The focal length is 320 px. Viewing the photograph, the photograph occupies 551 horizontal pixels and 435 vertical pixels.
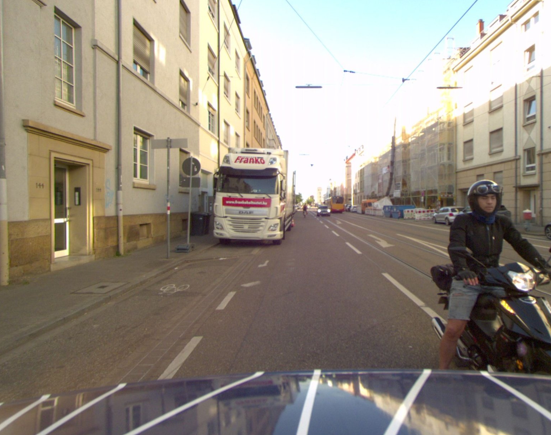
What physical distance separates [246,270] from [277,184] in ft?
13.6

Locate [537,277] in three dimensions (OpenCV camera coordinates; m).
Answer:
(1.94, 0.44, 2.16)

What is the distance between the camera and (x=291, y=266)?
8847mm

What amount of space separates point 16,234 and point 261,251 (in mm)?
6764

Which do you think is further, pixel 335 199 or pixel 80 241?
pixel 335 199

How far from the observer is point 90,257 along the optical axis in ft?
28.7

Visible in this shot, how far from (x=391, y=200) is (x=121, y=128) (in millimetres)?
49182

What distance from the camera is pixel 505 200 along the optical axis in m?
21.6

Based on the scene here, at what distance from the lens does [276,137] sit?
63.6 m

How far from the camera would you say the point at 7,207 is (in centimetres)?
648

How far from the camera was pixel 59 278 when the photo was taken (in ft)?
24.7

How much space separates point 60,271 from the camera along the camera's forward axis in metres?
7.69

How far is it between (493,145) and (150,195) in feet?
81.1

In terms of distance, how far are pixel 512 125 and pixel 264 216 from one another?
20318 mm

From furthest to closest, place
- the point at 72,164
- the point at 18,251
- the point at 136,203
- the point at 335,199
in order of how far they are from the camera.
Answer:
the point at 335,199, the point at 136,203, the point at 72,164, the point at 18,251

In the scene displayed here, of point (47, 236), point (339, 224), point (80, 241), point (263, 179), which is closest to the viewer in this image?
point (47, 236)

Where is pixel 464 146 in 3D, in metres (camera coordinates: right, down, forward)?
(17.42, -6.48, 27.53)

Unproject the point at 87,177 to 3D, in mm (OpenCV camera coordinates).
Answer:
(-4445, -972, 8548)

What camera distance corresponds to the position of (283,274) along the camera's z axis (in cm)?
789

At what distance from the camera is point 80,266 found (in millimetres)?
8318

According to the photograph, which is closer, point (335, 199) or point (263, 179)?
point (263, 179)

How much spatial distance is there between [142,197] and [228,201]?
107 inches

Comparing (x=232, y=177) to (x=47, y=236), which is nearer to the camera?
(x=47, y=236)
